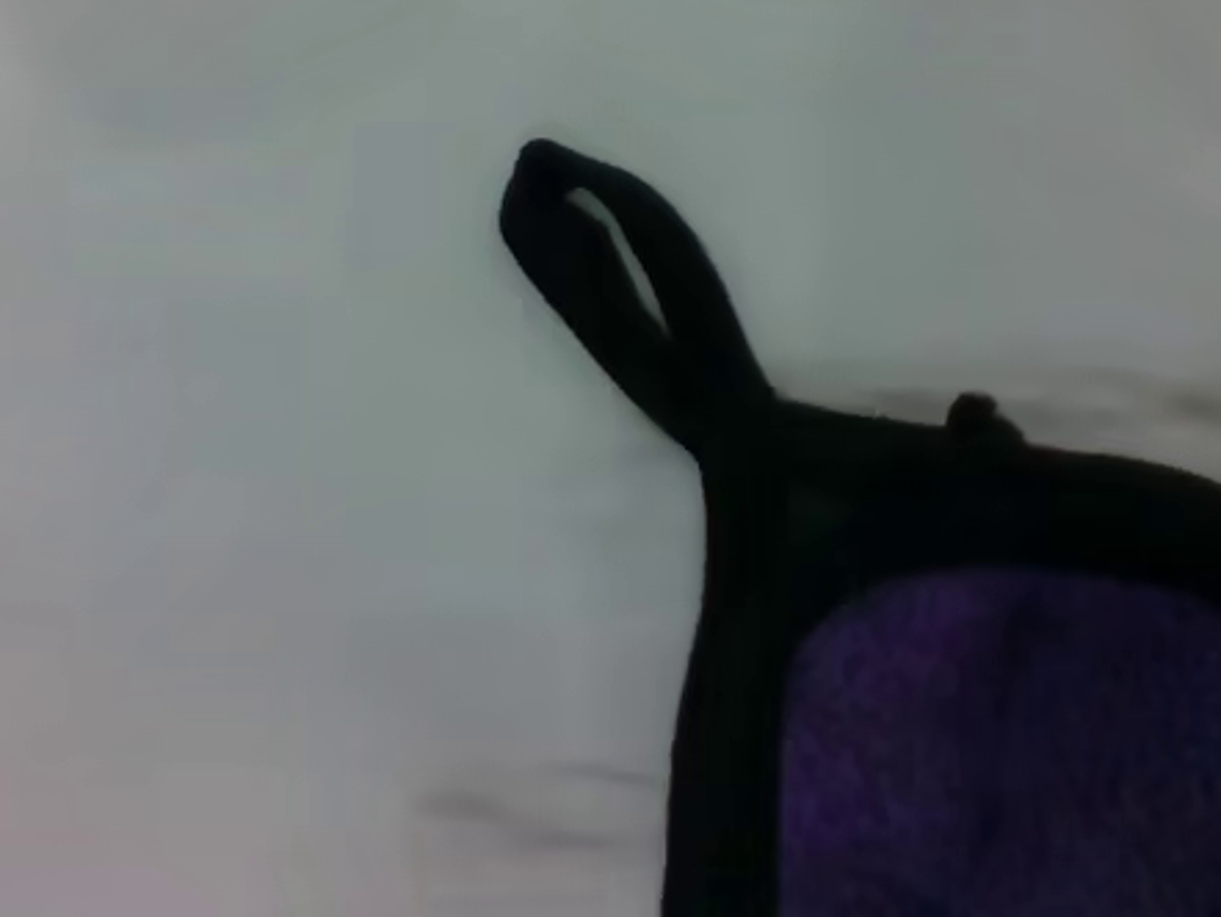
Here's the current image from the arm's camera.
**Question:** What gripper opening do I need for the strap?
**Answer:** 2.5 centimeters

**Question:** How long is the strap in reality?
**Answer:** 5.4 centimeters

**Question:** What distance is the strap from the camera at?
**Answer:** 26.7 centimeters

